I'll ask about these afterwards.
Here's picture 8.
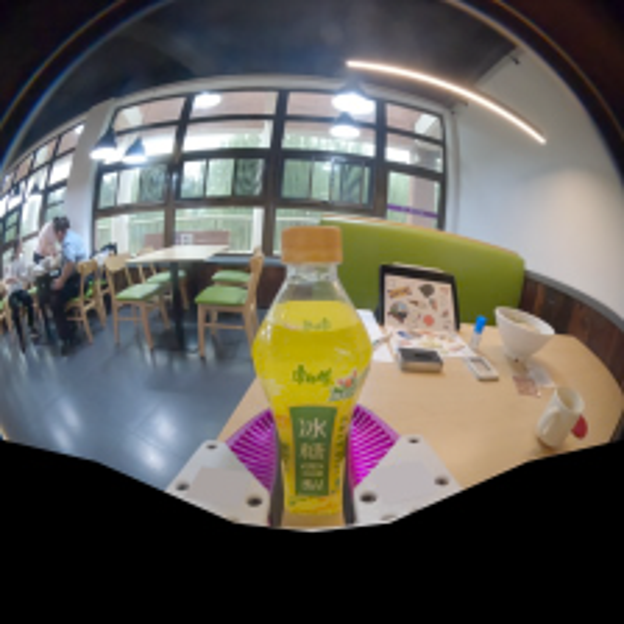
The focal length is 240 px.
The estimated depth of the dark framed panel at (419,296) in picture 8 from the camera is 64.6 cm.
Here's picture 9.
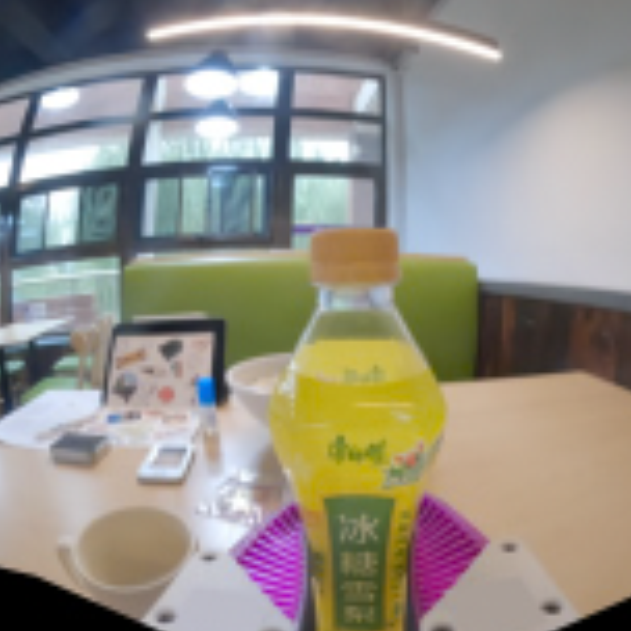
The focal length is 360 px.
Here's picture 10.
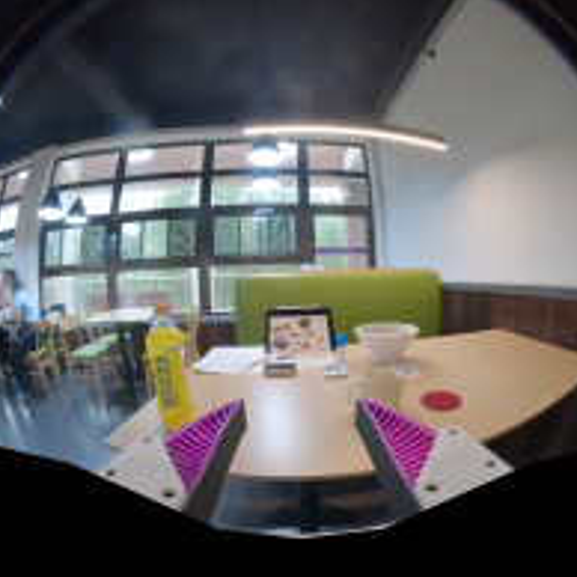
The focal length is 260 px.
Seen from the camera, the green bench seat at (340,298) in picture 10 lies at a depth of 155.0 cm.
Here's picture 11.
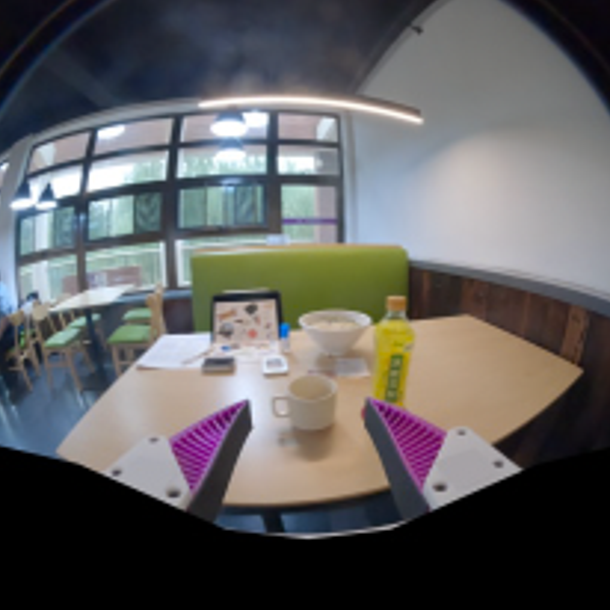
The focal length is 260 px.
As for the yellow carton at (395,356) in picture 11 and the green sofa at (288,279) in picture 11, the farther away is the green sofa.
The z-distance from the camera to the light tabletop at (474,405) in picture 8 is 30.8 cm.
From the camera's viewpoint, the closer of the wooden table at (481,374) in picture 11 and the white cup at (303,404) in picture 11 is the white cup.
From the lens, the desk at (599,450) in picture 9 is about 36.7 cm away.
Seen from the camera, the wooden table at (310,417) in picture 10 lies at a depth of 44.4 cm.
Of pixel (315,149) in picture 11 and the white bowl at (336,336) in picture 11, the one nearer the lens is the white bowl at (336,336) in picture 11.
